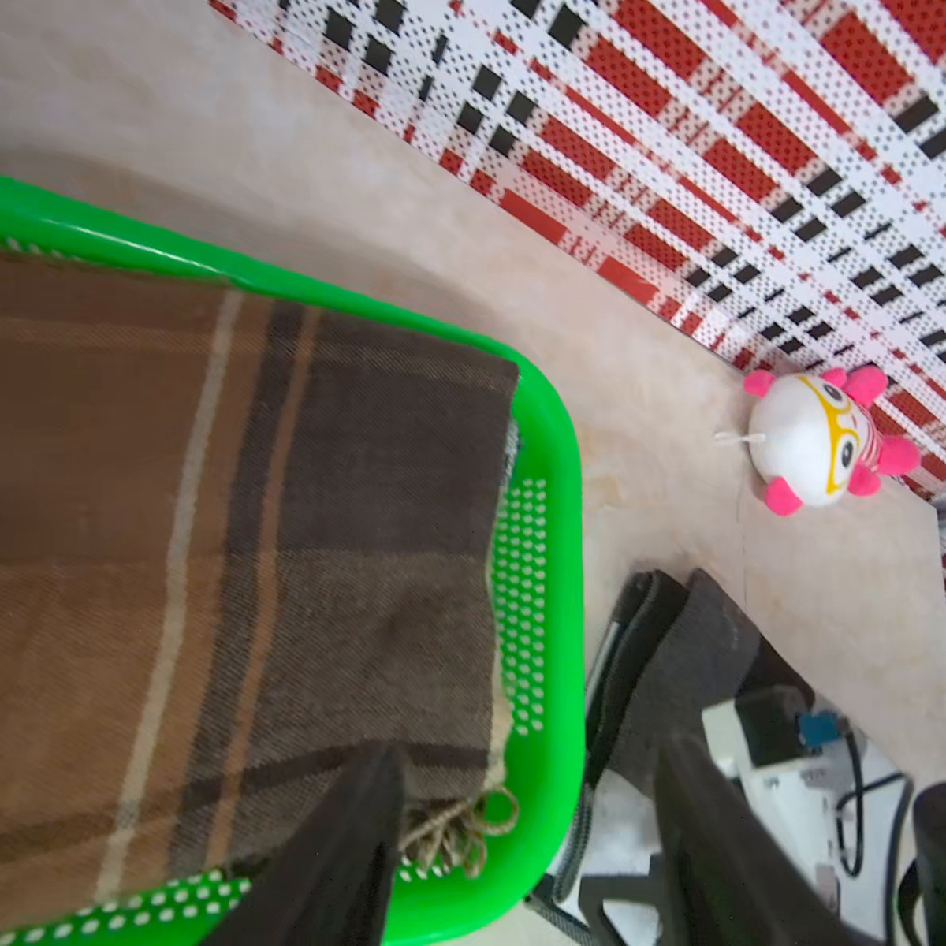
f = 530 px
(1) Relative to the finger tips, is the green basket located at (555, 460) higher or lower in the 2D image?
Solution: Higher
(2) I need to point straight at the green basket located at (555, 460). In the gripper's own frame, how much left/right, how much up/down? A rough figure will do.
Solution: Right: 2 cm, down: 5 cm
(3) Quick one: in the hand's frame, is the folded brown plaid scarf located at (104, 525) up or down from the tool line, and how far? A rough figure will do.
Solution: Down: 2 cm
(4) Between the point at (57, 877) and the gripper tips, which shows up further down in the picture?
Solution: The point at (57, 877)
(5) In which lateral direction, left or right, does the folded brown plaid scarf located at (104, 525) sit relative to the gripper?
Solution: Left
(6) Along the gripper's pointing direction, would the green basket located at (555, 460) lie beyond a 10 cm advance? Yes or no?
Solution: Yes
